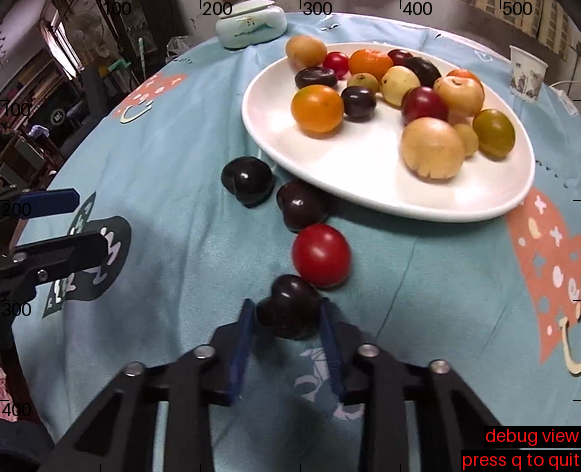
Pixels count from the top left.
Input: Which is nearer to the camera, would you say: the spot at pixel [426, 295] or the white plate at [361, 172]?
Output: spot at pixel [426, 295]
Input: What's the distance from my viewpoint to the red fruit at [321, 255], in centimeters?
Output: 11.3
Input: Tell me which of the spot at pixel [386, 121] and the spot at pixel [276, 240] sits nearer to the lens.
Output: spot at pixel [276, 240]
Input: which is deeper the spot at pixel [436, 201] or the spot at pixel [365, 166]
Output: spot at pixel [365, 166]
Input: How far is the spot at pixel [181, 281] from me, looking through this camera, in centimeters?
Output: 14.3
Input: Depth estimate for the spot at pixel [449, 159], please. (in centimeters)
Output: 12.0
